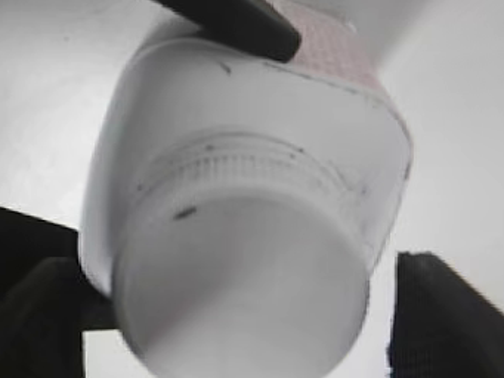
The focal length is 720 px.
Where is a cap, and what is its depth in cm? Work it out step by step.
Pixel: (240, 291)
Opposite edges: (117, 310), (351, 232)
Apparent size = sqrt((351 - 117)^2 + (310 - 232)^2) = 247 px
Actual size ≈ 3.6 cm
Depth = focal length * actual size / apparent size = 720 * 3.6 / 247 = 10.5 cm
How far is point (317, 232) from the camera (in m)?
0.104
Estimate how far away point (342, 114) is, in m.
0.126
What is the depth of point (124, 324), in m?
0.108
